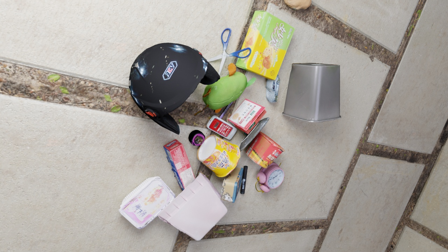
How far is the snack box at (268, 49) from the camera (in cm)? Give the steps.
Edge pixels: (276, 17), (254, 73)
Actual size across the line of sight: about 22.0 cm
Size in the image = sqrt((276 - 254)^2 + (73 - 17)^2) = 60 px
Focal length: about 320 px
Depth = focal length * actual size / size in the image = 320 * 22.0 / 60 = 117.3 cm
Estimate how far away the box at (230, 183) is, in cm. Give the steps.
Edge pixels: (237, 167), (231, 202)
Actual size across the line of sight: about 14.0 cm
Size in the image = sqrt((237 - 231)^2 + (202 - 167)^2) = 36 px
Depth = focal length * actual size / size in the image = 320 * 14.0 / 36 = 124.4 cm
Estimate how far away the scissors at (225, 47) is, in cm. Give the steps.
Edge pixels: (246, 47), (219, 75)
Actual size across the line of sight: about 13.2 cm
Size in the image = sqrt((246 - 219)^2 + (75 - 47)^2) = 39 px
Depth = focal length * actual size / size in the image = 320 * 13.2 / 39 = 108.3 cm
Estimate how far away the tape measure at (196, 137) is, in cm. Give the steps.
Edge pixels: (190, 132), (202, 143)
Actual size across the line of sight: about 5.9 cm
Size in the image = sqrt((202 - 190)^2 + (143 - 132)^2) = 16 px
Depth = focal length * actual size / size in the image = 320 * 5.9 / 16 = 118.0 cm
